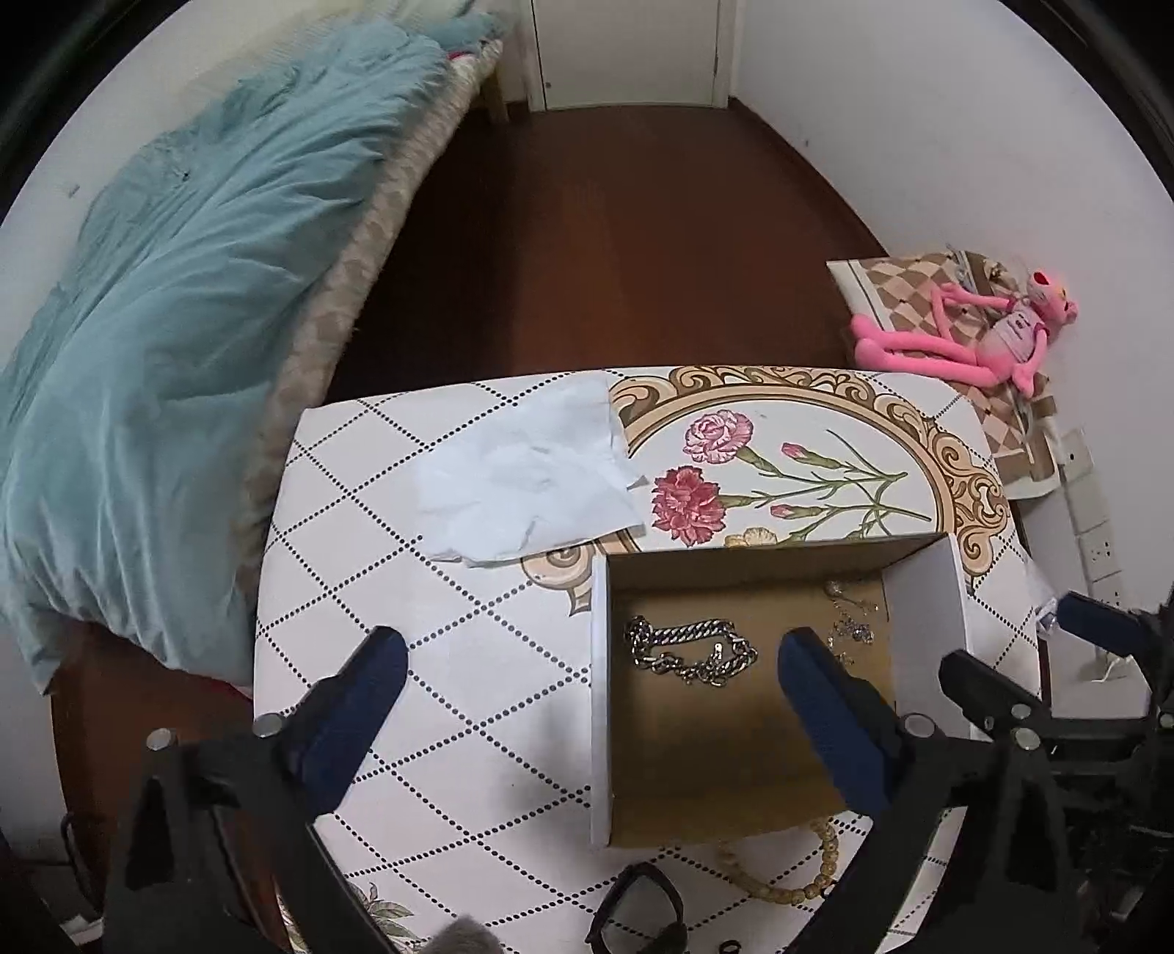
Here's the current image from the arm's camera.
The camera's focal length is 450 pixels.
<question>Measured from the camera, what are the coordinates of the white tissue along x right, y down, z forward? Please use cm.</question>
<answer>-3.2, -1.2, 26.1</answer>
